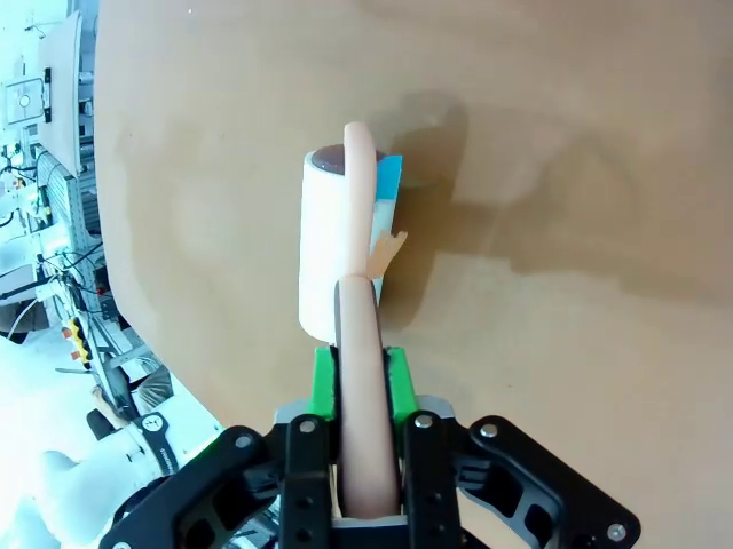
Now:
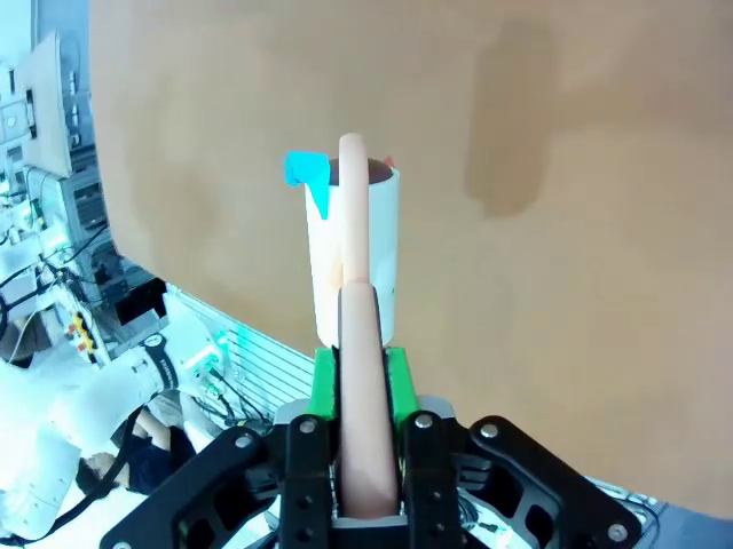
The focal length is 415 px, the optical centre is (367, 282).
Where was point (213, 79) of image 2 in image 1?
[259, 161]
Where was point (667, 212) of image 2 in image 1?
out of view
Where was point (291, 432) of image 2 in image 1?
on the gripper
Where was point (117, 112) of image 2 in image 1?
[122, 147]
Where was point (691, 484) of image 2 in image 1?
out of view
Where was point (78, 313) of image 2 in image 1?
[75, 320]
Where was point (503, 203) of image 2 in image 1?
[688, 509]
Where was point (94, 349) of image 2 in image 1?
[89, 359]
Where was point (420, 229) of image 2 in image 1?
hidden
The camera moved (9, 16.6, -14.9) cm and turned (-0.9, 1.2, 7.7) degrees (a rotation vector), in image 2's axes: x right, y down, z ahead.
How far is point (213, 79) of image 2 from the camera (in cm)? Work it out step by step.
Match in image 1: (259, 161)
Lens distortion: too large to triangulate
Estimated depth ≈ 44.5 cm
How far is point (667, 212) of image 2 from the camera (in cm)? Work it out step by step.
Match in image 1: out of view, so can't triangulate
Estimated depth ≈ 23.9 cm
